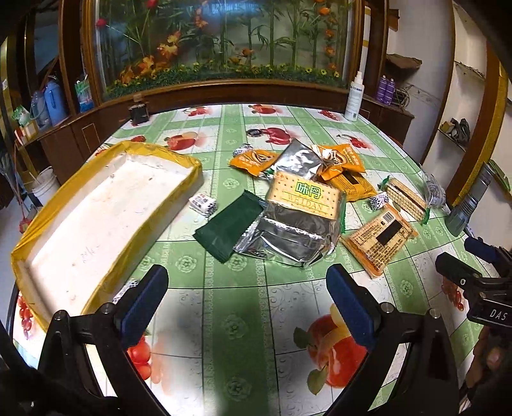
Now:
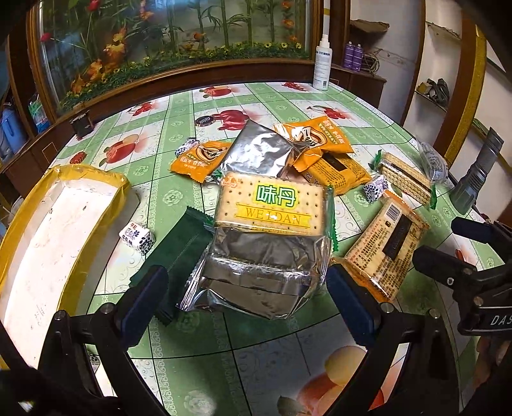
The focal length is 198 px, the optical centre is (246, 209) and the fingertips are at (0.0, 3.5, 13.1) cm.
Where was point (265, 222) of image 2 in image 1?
[299, 205]
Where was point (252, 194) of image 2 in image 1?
[293, 187]
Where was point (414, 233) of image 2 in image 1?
[403, 233]
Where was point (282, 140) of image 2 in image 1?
[315, 156]
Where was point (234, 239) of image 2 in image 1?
[279, 211]
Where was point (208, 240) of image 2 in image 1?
[260, 211]
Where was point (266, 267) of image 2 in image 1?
[298, 229]
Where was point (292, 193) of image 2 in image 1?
[319, 190]
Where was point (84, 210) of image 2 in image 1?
[150, 180]
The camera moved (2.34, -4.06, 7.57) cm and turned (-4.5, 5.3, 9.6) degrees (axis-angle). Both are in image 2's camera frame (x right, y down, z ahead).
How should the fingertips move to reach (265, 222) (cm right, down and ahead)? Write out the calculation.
In image 1: (299, 205)
Lens distortion: small
Without the rotation = (299, 205) rotated by (4.5, -5.3, -9.6) degrees = (277, 183)
Disparity in y = 183 − 222 = -39 px
Pixels from centre = 183 − 209 = -26 px
Depth = (focal length × move down − pixels from centre × move ahead) / disparity = (198 × (-4.06) − (-26) × 7.57) / (-39) = (-803.88 − (-196.82)) / (-39) = -607.06 / (-39) = 15.6 cm
Right of the camera = (x − centre x) × depth / focal length = (265 − 246) × 15.6 / 198 = 1.5 cm
Down from the camera = (y − centre y) × depth / focal length = (222 − 209) × 15.6 / 198 = 1.0 cm
From the fingertips = (right, down, depth) − fingertips = (1.5, 1.0, 15.6) − (0.0, 3.5, 13.1) = (1.5, -2.5, 2.5) cm
Between the fingers? no
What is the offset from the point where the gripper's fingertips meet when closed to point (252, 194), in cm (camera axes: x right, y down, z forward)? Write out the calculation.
In image 1: (293, 187)
Lens distortion: too large to triangulate
Depth by eye ≈ 15.5 cm
Right of the camera = (x − centre x) × depth / focal length = (252 − 246) × 15.5 / 198 = 0.5 cm
Down from the camera = (y − centre y) × depth / focal length = (194 − 209) × 15.5 / 198 = -1.2 cm
From the fingertips = (right, down, depth) − fingertips = (0.5, -1.2, 15.5) − (0.0, 3.5, 13.1) = (0.5, -4.7, 2.4) cm
Between the fingers? no
